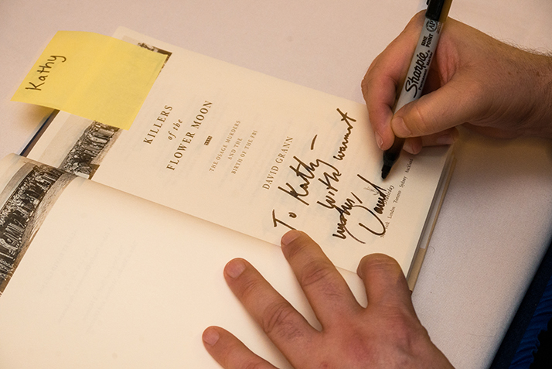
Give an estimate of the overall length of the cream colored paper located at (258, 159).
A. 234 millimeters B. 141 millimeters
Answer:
A.
